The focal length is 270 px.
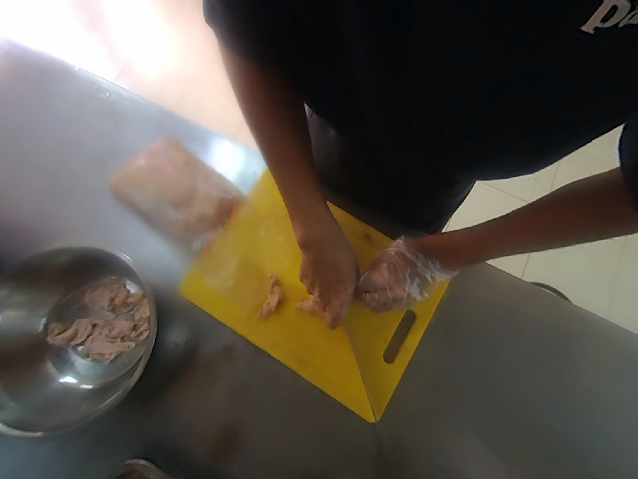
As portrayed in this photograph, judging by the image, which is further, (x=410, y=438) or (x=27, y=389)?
(x=410, y=438)

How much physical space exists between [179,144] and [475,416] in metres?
0.721

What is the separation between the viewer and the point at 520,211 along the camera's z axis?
0.314 metres

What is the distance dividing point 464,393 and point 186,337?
532 millimetres

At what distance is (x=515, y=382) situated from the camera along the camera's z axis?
0.541 meters

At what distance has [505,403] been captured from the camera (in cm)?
52.4

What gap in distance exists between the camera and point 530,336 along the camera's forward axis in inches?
22.37

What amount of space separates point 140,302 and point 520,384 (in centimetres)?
71.2

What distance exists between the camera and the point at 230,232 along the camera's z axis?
1.343ft

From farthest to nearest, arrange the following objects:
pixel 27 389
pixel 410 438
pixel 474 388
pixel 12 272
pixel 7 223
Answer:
1. pixel 7 223
2. pixel 474 388
3. pixel 410 438
4. pixel 12 272
5. pixel 27 389

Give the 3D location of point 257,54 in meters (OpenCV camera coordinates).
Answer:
(-0.067, -0.200, 0.293)

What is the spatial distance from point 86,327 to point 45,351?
0.052m

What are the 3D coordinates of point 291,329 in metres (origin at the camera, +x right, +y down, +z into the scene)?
(-0.039, 0.130, 0.391)

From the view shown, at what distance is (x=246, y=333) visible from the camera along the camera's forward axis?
391 mm

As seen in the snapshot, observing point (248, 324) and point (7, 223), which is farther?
point (7, 223)

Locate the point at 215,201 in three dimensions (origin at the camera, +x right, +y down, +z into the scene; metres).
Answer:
(-0.160, -0.058, 0.416)

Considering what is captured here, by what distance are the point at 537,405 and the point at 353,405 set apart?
0.402 metres

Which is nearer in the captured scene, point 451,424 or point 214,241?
point 214,241

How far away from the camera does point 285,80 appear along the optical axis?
1.063 feet

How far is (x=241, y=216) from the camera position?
0.423 m

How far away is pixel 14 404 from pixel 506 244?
594 mm

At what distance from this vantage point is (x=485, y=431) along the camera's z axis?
1.630 ft

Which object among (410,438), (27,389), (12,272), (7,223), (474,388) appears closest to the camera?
(27,389)
